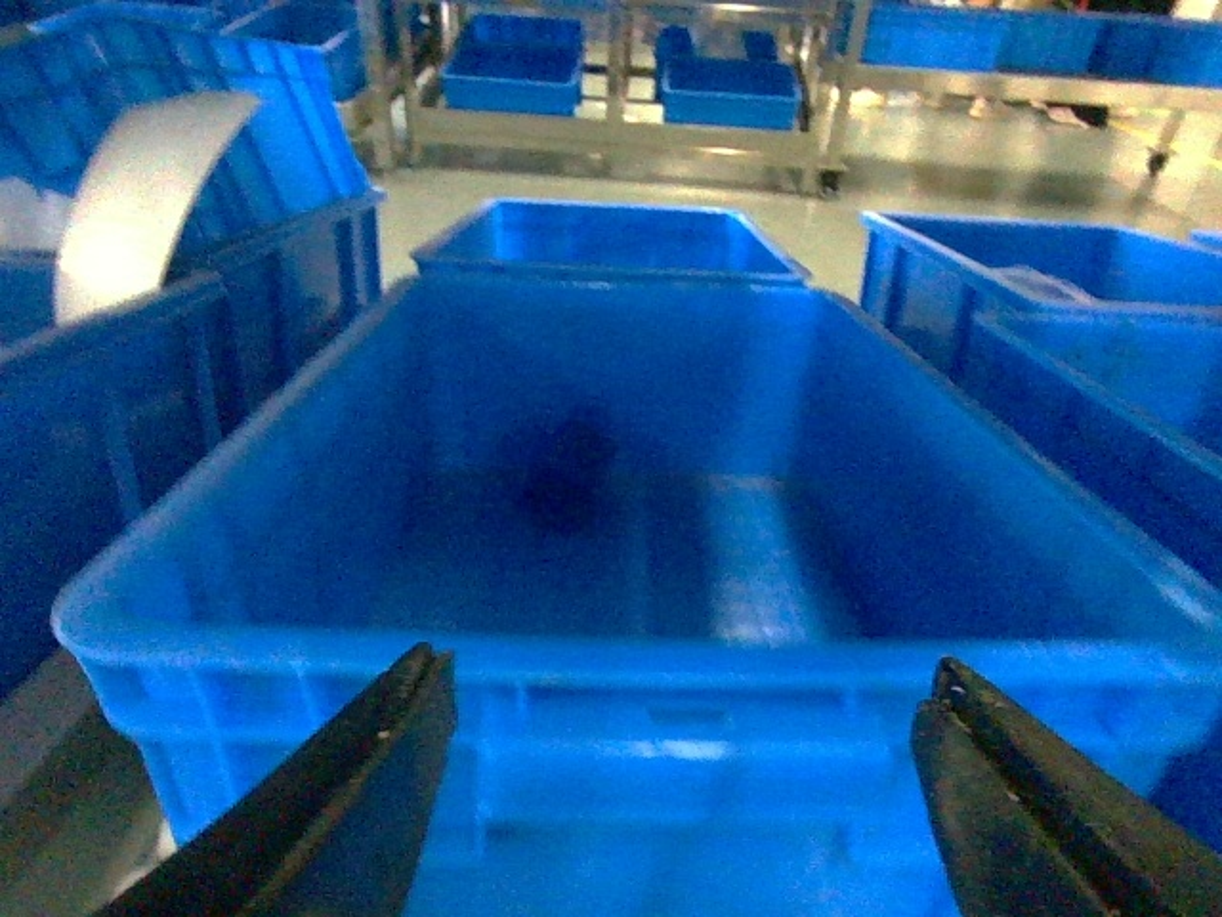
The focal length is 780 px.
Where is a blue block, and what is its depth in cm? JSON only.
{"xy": [608, 243], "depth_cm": 96.5}
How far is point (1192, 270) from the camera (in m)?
0.859
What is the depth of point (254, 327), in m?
0.636
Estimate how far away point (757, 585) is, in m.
0.506
